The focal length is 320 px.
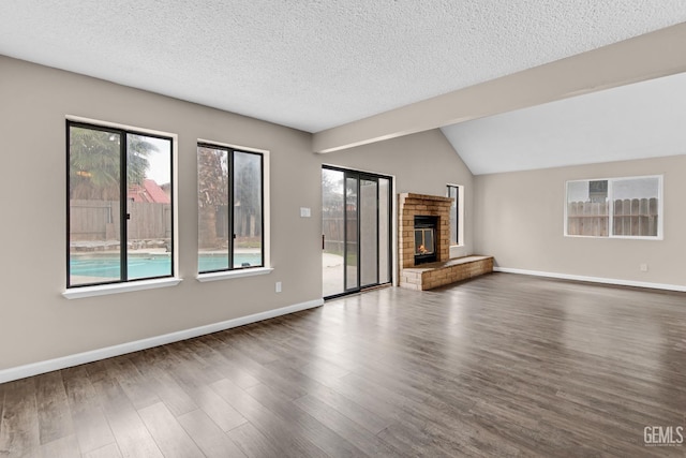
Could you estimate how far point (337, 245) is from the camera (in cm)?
530

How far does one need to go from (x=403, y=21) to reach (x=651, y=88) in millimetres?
4703

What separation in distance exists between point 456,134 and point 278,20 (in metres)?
5.92

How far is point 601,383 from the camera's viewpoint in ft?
8.13

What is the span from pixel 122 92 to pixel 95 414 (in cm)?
272

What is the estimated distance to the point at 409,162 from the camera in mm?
6488

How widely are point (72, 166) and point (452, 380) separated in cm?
375

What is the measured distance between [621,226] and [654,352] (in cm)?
433

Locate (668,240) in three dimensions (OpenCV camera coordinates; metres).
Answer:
(5.89, 0.21, 5.86)

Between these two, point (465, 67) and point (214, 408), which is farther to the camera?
point (465, 67)

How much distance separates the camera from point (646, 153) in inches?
234

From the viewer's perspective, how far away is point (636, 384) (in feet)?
8.07

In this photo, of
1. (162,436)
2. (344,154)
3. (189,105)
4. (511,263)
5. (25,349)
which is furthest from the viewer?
(511,263)

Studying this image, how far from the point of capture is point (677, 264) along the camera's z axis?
5.78 metres

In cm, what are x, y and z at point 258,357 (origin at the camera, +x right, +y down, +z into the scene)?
(-78, 119, 298)

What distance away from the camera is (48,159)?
270cm

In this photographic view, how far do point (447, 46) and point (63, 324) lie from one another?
12.6 ft

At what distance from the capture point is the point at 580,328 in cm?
375

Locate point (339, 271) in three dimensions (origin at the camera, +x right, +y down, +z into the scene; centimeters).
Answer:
(-6, 71, 538)

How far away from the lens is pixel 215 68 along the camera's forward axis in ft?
8.87

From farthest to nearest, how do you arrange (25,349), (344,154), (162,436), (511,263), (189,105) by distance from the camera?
(511,263)
(344,154)
(189,105)
(25,349)
(162,436)

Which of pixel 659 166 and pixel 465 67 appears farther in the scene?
pixel 659 166

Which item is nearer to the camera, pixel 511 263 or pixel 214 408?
pixel 214 408
